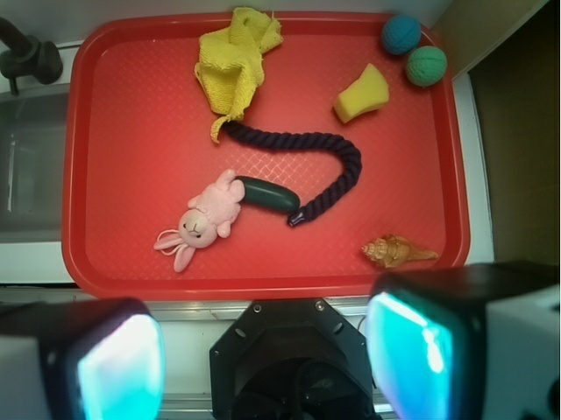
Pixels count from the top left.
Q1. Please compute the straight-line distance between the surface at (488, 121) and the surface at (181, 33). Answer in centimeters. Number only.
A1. 34.5

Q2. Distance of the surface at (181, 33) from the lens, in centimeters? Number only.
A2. 30.0

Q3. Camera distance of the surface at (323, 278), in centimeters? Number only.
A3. 28.6

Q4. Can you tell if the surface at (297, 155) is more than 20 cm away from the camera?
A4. yes

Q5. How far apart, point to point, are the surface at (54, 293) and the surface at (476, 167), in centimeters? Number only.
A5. 46.9

